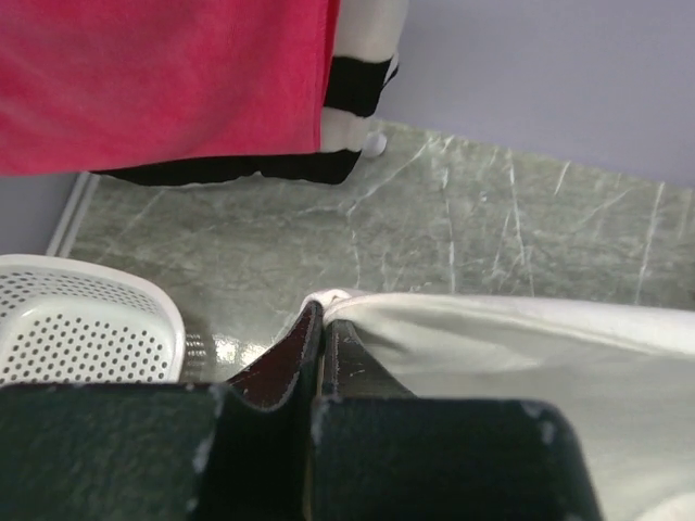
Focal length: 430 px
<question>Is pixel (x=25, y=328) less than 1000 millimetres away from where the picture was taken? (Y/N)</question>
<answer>Y</answer>
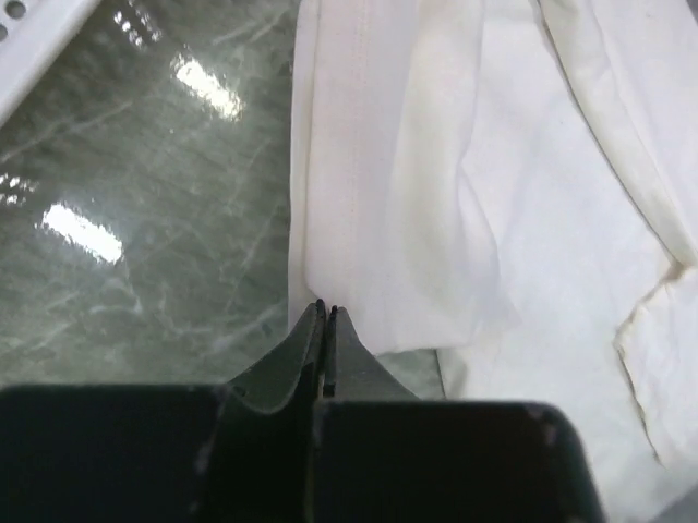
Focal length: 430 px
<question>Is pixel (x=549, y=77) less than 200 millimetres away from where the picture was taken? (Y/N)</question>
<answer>N</answer>
